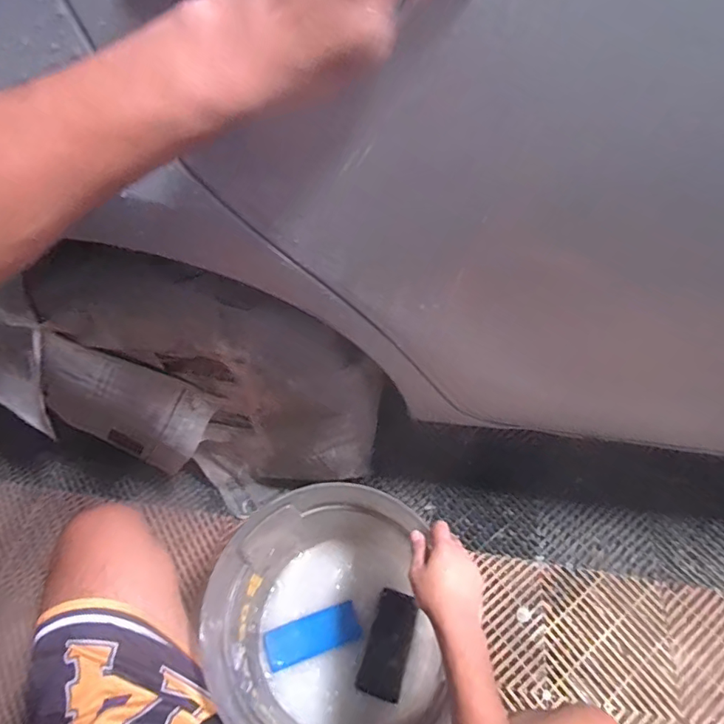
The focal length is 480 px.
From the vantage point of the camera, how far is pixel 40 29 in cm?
33.5

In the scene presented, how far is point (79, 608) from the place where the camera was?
0.554 metres

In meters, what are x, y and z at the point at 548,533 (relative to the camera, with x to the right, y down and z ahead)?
(0.341, 0.313, 0.876)

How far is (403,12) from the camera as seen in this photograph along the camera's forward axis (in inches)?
10.33

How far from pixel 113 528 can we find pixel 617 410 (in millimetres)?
924

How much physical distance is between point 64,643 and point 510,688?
0.625m

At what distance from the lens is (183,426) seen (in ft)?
2.421

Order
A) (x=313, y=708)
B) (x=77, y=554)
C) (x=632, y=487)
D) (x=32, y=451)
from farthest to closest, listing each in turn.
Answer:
(x=32, y=451) → (x=632, y=487) → (x=313, y=708) → (x=77, y=554)

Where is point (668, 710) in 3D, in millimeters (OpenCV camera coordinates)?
(449, 511, 703)

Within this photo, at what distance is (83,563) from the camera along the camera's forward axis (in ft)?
1.940

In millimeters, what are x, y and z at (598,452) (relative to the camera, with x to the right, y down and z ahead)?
(455, 174, 922)

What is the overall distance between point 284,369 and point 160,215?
0.267 m

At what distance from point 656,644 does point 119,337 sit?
0.930 m

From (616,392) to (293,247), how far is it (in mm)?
825

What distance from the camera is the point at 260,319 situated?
0.586m

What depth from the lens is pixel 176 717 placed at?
0.501 meters

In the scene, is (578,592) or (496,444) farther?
(496,444)

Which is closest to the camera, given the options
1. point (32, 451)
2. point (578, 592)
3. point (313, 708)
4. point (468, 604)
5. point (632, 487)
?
point (468, 604)

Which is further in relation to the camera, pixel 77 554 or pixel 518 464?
pixel 518 464

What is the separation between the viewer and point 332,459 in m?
0.810

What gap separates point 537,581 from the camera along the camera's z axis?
2.723ft

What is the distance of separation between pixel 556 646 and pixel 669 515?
32.2 cm

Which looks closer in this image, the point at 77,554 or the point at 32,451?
the point at 77,554
